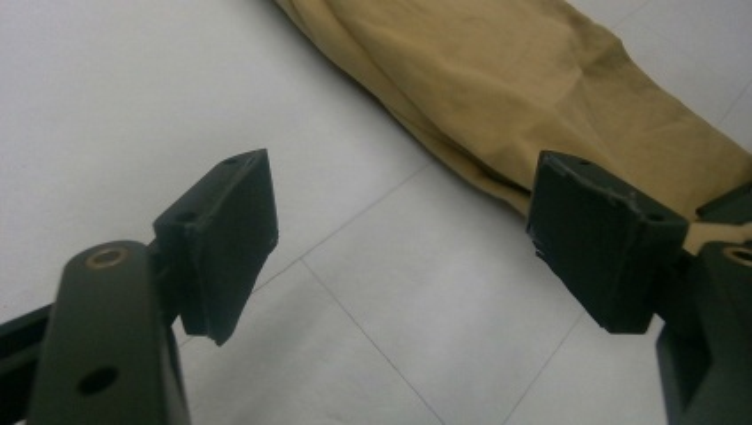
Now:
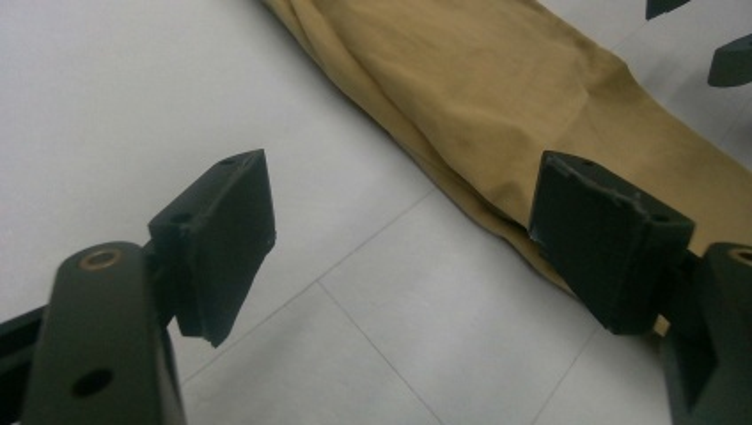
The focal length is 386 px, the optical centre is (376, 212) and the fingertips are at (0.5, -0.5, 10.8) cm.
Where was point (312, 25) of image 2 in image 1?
out of view
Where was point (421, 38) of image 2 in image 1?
[412, 3]
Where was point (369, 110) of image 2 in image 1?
[358, 77]
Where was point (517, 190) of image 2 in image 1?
[517, 153]
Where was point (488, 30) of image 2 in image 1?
[481, 3]
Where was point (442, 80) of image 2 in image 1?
[435, 43]
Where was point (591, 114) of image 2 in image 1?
[585, 89]
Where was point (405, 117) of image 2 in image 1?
[394, 85]
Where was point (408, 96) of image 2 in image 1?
[399, 60]
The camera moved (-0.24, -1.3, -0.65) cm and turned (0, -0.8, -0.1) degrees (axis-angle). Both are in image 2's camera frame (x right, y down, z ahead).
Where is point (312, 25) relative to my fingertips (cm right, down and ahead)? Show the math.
Match in image 1: out of view, so can't triangulate
Depth ≈ 18.8 cm
Right of the camera = (x - centre x) · depth / focal length = (312 - 376) · 18.8 / 386 = -3.1 cm
Down from the camera = (y - centre y) · depth / focal length = (25 - 212) · 18.8 / 386 = -9.1 cm
Offset = (right, down, depth) - fingertips = (-3.1, -9.1, 18.8) - (0.5, -0.5, 10.8) = (-3.6, -8.6, 8.0) cm
Between the fingers? no
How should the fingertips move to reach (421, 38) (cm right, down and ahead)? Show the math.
Match in image 1: (412, 3)
Lens distortion: small
Corrected for the turn = (412, 3) rotated by (0, 0.8, 0.1) degrees = (418, 3)
Disparity in y = 3 - 38 = -35 px
Pixels from centre = 3 - 212 = -209 px
Depth = (focal length · move down - pixels from centre · move ahead) / disparity = (386 · (-1.3) - (-209) · (-0.65)) / (-35) = (-501.8 - 135.85) / (-35) = -637.65 / (-35) = 18.2 cm
Right of the camera = (x - centre x) · depth / focal length = (421 - 376) · 18.2 / 386 = 2.1 cm
Down from the camera = (y - centre y) · depth / focal length = (38 - 212) · 18.2 / 386 = -8.2 cm
Offset = (right, down, depth) - fingertips = (2.1, -8.2, 18.2) - (0.5, -0.5, 10.8) = (1.6, -7.7, 7.4) cm
Between the fingers? no
